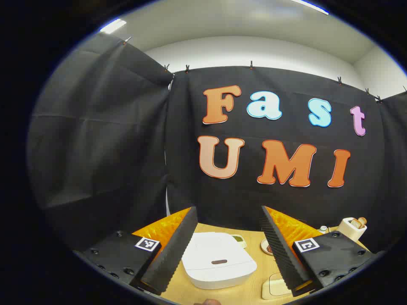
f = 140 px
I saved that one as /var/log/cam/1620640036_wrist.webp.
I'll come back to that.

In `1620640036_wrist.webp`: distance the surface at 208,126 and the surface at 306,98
approx 700 millimeters
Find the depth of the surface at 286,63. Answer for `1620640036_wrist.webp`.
The camera is 684 millimeters from the surface at 286,63.
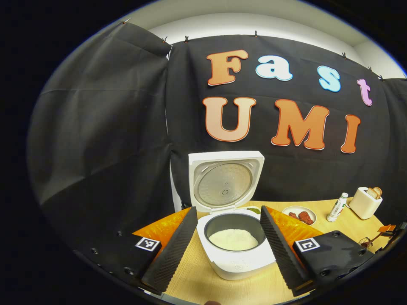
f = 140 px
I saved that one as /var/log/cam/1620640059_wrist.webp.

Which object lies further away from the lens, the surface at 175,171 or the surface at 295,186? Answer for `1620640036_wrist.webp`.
The surface at 175,171 sits farther back.
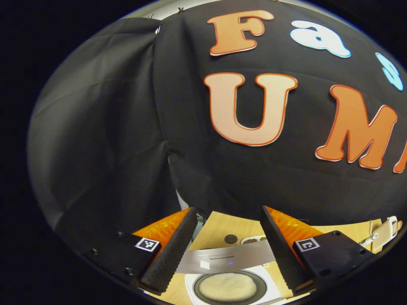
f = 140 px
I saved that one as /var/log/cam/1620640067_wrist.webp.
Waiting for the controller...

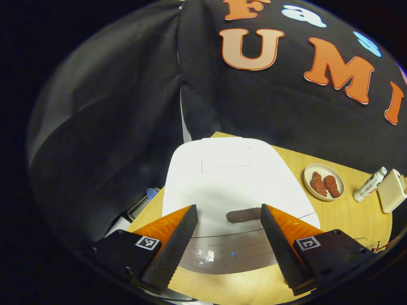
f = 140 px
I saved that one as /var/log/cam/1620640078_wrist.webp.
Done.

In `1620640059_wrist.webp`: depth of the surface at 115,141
Looks like 540 millimeters.
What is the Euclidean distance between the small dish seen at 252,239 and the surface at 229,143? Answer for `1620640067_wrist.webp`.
Just about 443 millimeters.
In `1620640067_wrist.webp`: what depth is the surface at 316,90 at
Somewhere near 229 millimeters.
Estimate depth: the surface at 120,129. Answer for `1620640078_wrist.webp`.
The camera is 548 millimeters from the surface at 120,129.
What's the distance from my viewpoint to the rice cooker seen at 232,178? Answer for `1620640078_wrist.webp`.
232 millimeters from the camera.
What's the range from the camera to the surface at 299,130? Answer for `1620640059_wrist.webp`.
It's about 593 millimeters away.
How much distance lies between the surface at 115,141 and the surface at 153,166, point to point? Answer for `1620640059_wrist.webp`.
I'd say 338 millimeters.
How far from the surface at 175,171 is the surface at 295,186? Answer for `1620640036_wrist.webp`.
Estimated: 821 millimeters.
